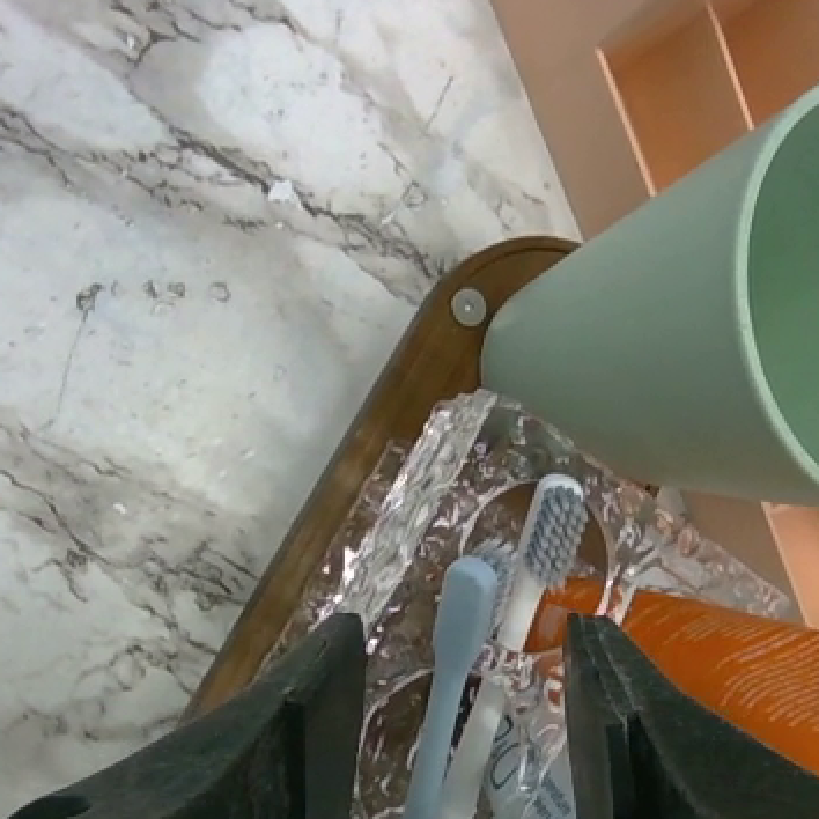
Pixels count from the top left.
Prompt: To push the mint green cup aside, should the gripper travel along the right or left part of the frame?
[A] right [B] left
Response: [A] right

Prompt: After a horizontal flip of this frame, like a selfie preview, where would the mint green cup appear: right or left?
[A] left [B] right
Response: [A] left

